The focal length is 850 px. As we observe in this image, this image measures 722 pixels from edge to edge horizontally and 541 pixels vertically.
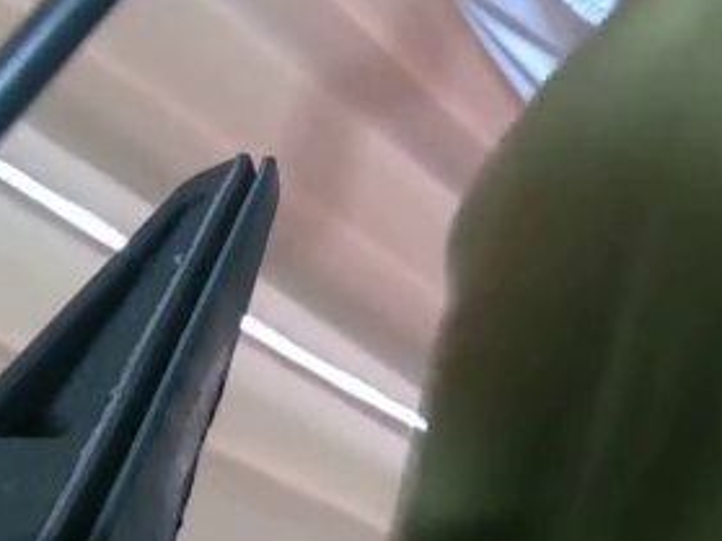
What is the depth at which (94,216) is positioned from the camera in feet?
2.152

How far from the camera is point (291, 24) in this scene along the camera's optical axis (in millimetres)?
682

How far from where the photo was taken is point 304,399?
0.795m

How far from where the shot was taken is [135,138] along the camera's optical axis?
666 mm

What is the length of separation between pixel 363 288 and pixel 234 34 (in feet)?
0.839

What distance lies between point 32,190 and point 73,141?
0.044 meters

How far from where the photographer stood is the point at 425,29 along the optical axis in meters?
0.736

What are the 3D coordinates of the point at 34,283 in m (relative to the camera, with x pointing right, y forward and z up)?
(-0.236, 0.683, -0.007)

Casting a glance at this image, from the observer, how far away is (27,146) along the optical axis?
24.51 inches

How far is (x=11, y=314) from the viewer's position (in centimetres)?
70.0

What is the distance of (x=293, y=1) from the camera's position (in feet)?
2.232

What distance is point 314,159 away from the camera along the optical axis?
0.731m

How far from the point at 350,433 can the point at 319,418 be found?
0.126 ft

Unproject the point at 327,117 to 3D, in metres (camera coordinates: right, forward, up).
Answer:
(-0.025, 0.716, 0.129)

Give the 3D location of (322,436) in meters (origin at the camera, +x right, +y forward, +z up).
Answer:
(-0.032, 0.830, -0.155)
